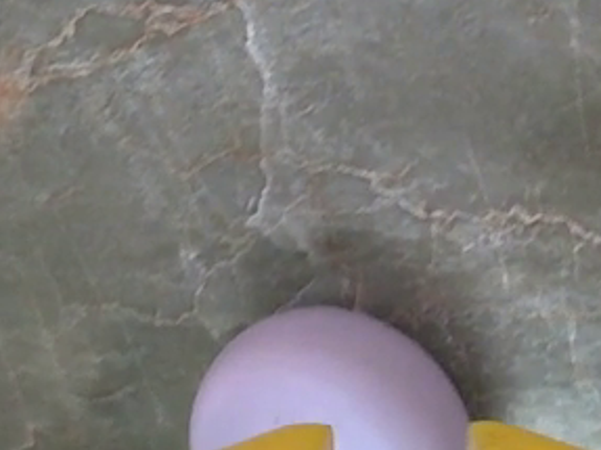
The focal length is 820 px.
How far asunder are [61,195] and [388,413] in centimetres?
8.3

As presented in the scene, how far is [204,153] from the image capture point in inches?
5.91

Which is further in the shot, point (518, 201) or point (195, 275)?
point (195, 275)

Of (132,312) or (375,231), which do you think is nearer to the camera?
(375,231)

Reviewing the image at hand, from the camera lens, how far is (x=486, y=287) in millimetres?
131

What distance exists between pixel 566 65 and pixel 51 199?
106 millimetres

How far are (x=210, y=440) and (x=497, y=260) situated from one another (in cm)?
5.6

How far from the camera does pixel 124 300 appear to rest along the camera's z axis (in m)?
0.17

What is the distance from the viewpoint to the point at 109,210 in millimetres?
164

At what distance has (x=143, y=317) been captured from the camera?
0.551 feet

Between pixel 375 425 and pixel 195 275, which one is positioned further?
pixel 195 275

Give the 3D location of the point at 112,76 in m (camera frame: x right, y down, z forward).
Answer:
(-0.035, -0.028, 0.155)

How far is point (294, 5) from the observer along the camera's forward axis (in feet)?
0.44

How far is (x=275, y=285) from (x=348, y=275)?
15 mm

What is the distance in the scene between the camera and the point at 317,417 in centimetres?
12.7

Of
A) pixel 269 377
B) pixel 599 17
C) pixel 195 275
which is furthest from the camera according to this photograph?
pixel 195 275

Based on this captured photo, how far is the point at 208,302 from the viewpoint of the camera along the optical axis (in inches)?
6.26

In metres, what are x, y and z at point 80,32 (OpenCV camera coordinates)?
(-0.041, -0.036, 0.156)

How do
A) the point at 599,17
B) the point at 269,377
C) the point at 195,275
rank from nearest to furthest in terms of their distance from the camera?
the point at 599,17 < the point at 269,377 < the point at 195,275

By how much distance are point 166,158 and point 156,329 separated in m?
0.04

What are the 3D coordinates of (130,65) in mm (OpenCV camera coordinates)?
(-31, -29, 153)

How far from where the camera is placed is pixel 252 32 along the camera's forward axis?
0.14 meters

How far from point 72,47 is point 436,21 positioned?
73 millimetres
